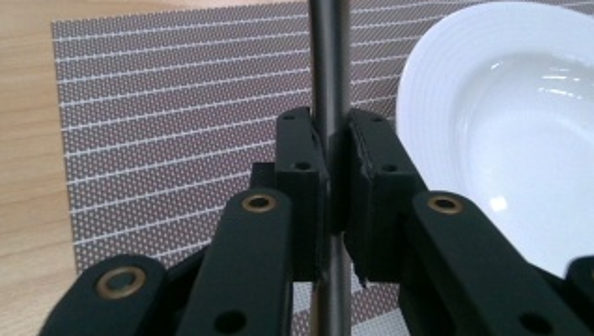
From the camera, how far is pixel x=98, y=126? (Unit: millimetres) about 175 mm
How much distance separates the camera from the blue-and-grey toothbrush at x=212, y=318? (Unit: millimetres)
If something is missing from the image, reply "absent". absent
Q: distance between pixel x=60, y=159 and pixel x=172, y=129? (Unit: millimetres) about 46 mm
Find a woven mat. Give the pixel, then the depth in millimetres. If something is missing from the image, reply "absent". x=178, y=94, 190 mm
